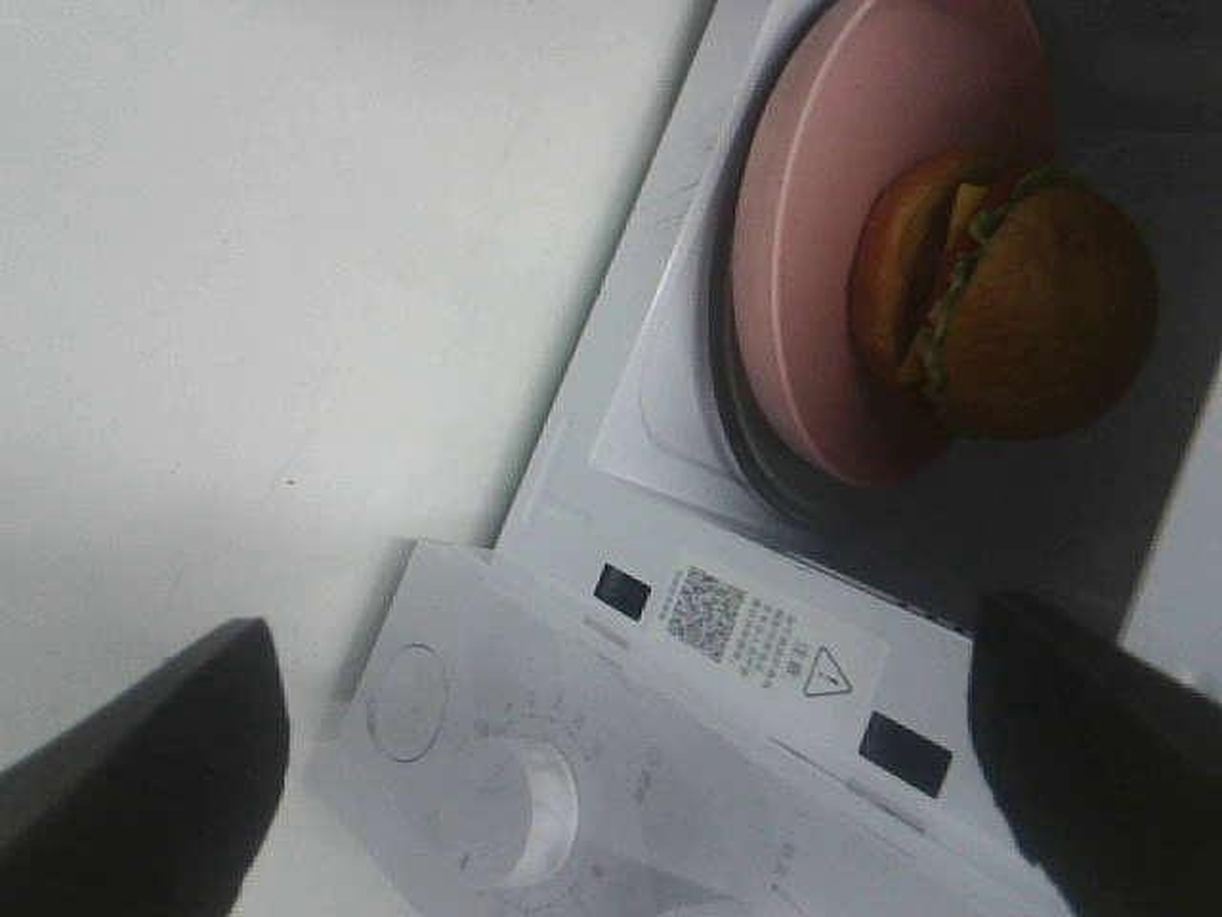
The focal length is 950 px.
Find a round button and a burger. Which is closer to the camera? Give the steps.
Round button: pixel (405, 711), depth ≈ 30.0 cm
Burger: pixel (1003, 295), depth ≈ 34.5 cm
Depths: 30.0 < 34.5
Answer: round button
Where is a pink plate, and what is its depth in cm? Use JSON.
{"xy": [892, 85], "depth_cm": 38.8}
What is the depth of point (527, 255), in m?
0.35
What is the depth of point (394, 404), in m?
0.33
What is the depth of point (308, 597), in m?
0.33
